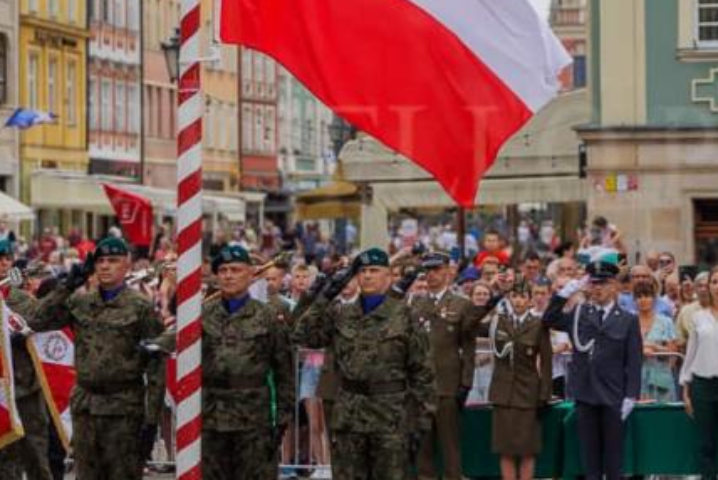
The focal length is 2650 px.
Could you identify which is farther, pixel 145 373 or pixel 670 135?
pixel 670 135

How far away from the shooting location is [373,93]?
55.2 ft

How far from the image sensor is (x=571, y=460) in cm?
2095

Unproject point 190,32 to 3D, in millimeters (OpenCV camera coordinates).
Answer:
(-917, -1127, 14418)

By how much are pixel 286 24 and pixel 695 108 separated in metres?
21.1

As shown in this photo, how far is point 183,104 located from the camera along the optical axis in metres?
14.8

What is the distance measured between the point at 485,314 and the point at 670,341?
9.59ft

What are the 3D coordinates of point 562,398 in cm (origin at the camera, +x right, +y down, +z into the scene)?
(167, 130, 2183)

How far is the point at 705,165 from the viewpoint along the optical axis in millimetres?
36887

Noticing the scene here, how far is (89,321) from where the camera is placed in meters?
16.3

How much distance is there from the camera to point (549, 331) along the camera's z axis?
20.8 metres

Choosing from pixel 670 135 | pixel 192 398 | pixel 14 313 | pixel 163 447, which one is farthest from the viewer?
pixel 670 135

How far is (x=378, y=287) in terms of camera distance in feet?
51.3

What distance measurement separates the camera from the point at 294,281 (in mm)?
25621

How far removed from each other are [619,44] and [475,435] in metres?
16.4

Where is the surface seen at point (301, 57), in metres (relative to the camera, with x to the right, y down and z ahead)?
(-0.36, -1.12, 16.29)

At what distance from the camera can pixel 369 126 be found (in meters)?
16.4

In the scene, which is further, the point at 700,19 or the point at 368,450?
the point at 700,19

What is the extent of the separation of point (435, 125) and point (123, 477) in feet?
9.85

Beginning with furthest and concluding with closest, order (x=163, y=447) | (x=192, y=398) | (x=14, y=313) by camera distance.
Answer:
(x=163, y=447), (x=14, y=313), (x=192, y=398)

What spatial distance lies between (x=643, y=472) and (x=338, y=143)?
4104cm

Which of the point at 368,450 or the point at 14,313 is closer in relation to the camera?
the point at 368,450

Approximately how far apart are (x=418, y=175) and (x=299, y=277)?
13302 mm
